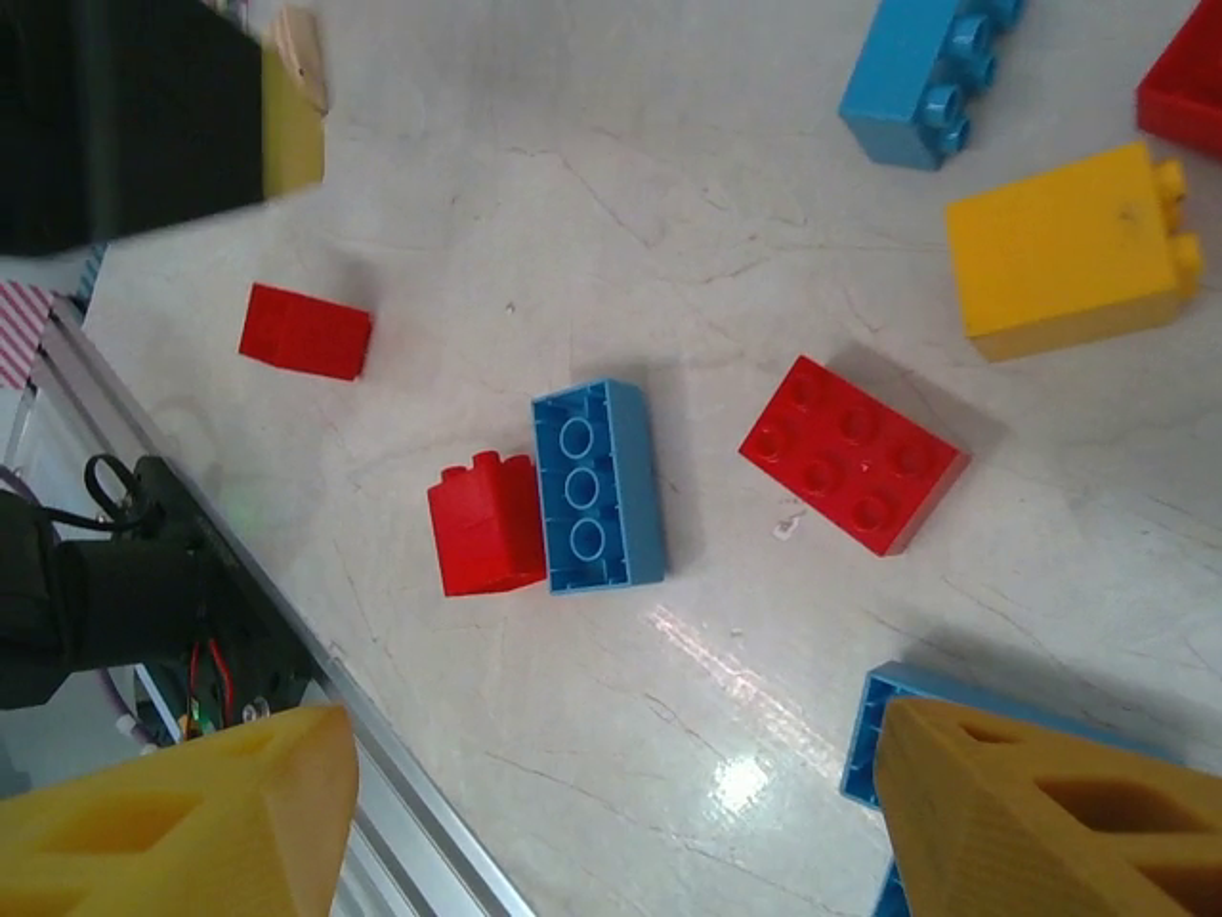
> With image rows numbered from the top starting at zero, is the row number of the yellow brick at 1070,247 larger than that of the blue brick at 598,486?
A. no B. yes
A. no
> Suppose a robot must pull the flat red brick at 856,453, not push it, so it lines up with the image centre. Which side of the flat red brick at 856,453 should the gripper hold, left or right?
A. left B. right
A. left
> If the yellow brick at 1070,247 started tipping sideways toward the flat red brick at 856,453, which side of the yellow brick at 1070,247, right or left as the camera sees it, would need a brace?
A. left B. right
A. left
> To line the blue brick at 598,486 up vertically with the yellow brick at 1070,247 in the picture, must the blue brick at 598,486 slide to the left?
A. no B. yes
A. no
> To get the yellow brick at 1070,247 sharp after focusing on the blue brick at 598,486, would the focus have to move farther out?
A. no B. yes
A. no
